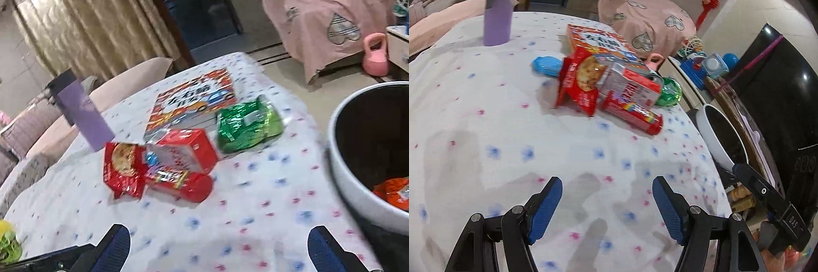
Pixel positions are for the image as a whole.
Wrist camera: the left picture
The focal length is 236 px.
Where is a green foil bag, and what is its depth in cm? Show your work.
Location: (244, 126)
Edge pixels: (216, 135), (278, 114)
Apparent size = √((278 − 216)² + (135 − 114)²) = 65 px
Physical size ≈ 7.8 cm
Depth = focal length × physical size / apparent size = 236 × 7.8 / 65 = 28.3 cm
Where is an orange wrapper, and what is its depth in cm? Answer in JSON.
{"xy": [401, 191], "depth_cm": 21.1}
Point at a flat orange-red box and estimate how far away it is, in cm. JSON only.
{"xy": [197, 98], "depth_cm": 40.0}
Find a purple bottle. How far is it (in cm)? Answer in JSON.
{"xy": [84, 117], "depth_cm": 43.9}
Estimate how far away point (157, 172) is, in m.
0.280
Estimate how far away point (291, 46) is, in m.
1.268
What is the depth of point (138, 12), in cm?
177.2
